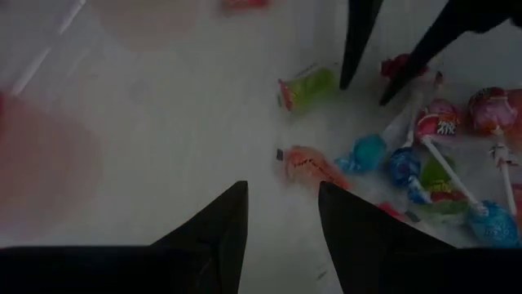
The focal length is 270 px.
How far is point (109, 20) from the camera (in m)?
0.270
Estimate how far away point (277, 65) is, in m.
0.228
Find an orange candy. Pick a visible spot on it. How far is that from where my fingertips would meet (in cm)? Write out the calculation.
Where the fingertips would meet: at (287, 195), depth: about 11.0 cm
Orange candy: at (310, 167), depth: about 18.5 cm
Forward = object depth - fingertip depth = 18.5 - 11.0 = 7.5 cm
Right of the fingertips: about 2.3 cm
Down from the fingertips: about -0.7 cm
Total distance = sqrt(forward^2 + right^2 + down^2) = sqrt(7.5^2 + 2.3^2 + (-0.7)^2) = 7.9 cm
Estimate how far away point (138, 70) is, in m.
0.237
